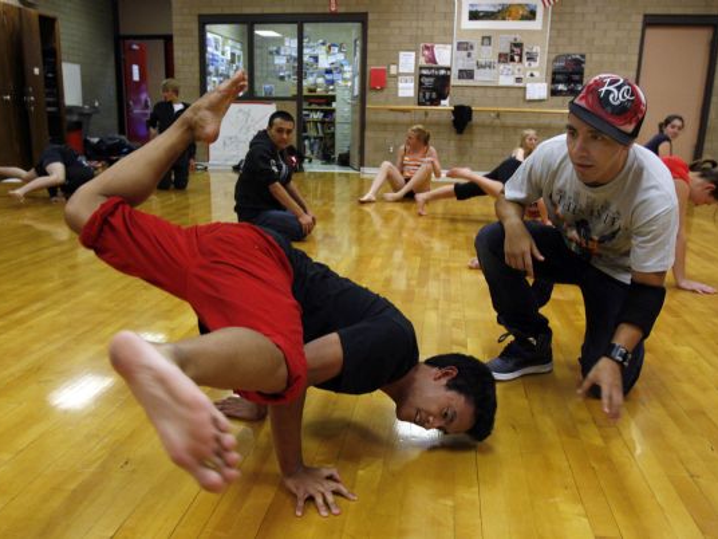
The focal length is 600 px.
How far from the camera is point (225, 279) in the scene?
123cm

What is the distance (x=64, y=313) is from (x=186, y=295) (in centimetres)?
155

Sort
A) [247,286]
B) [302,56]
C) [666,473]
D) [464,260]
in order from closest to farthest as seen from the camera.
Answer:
[247,286]
[666,473]
[464,260]
[302,56]

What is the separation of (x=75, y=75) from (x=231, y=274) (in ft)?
34.1

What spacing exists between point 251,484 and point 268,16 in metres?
8.60

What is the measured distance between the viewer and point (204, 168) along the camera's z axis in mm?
9371

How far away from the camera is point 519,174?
2.01 metres

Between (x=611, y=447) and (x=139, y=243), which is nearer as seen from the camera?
(x=139, y=243)

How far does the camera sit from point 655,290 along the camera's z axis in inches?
61.3

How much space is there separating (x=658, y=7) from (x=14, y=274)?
27.6ft

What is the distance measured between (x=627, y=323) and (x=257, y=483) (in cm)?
100

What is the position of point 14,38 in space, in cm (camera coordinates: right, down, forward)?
(-423, -284, 747)

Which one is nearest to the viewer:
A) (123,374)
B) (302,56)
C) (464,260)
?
(123,374)

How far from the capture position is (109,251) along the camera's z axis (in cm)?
140

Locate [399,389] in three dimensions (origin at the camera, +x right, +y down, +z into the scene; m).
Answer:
(0.10, 0.30, 1.50)

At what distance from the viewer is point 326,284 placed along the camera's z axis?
1564 millimetres

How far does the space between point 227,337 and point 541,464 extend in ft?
3.09

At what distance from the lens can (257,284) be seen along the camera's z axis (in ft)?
4.10

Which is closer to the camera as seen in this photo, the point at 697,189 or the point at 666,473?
the point at 666,473

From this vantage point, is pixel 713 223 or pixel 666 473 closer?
pixel 666 473

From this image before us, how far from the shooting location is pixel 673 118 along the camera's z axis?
6.23 meters

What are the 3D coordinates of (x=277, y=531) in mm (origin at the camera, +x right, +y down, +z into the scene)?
(-169, 545, 1261)

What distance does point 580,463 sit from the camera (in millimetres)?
1564
